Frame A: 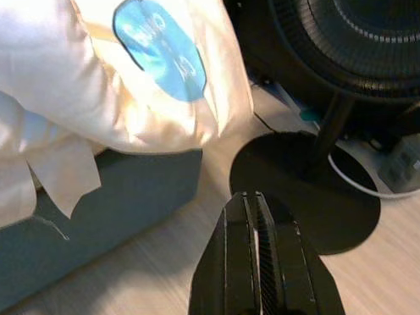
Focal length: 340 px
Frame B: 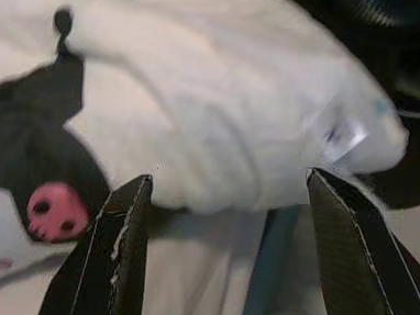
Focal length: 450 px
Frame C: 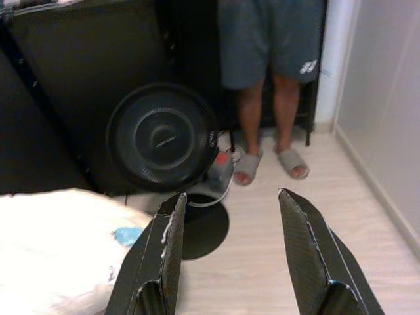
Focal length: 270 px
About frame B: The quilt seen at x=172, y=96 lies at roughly 27.2 cm from the camera.
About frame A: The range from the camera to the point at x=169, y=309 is 57.1 cm.
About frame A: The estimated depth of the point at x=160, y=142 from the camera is 26.3 cm.
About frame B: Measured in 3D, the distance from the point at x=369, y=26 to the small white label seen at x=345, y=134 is 40.6 cm.
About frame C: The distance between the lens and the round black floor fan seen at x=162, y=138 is 82.7 cm.
